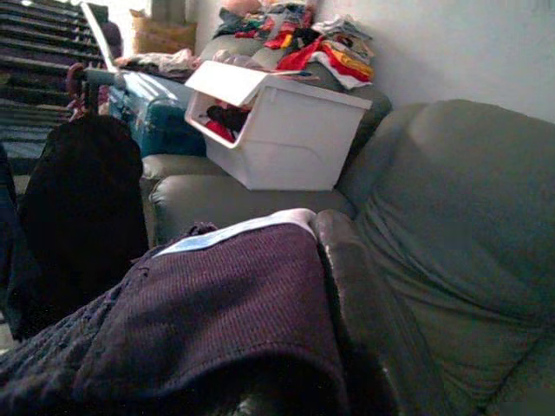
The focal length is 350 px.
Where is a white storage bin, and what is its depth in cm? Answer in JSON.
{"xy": [291, 145], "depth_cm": 84.0}
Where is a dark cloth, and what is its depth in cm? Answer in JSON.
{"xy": [189, 315], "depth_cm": 6.3}
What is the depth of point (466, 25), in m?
0.902
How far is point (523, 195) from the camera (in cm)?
63.2
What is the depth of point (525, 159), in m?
0.651
